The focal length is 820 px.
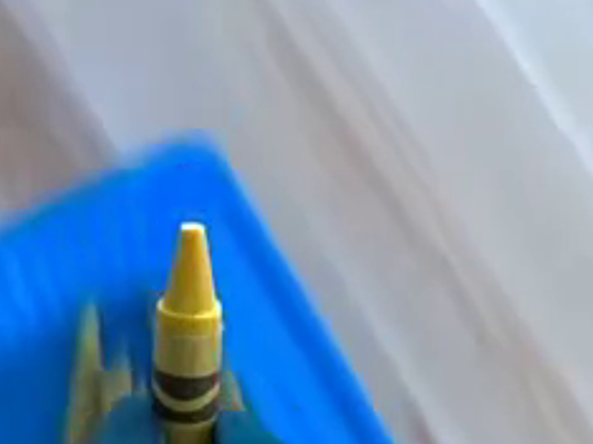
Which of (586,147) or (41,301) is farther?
(586,147)

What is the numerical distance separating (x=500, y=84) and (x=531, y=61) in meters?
0.014

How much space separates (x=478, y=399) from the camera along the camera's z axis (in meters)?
0.260

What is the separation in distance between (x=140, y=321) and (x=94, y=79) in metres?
0.084

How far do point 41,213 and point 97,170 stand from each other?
0.065 meters

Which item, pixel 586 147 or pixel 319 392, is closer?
pixel 319 392

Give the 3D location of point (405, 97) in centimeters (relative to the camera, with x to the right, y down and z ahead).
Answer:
(3.3, -4.0, 28.7)

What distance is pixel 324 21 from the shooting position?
0.951ft

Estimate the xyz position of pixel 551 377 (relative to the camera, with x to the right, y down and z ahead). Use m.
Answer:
(0.076, 0.048, 0.268)

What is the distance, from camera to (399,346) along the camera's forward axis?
0.851 ft

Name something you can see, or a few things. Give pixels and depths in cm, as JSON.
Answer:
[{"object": "yellow crayon", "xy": [182, 392], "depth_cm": 9.4}]

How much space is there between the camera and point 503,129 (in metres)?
0.292

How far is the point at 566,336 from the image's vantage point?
0.897ft

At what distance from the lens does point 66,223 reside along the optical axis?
0.196 metres

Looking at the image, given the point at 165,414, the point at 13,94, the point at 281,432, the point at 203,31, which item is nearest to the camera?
the point at 165,414

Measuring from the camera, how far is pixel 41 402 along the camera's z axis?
224mm

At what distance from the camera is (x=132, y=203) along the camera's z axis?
0.666ft

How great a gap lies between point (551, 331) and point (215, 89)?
0.130m
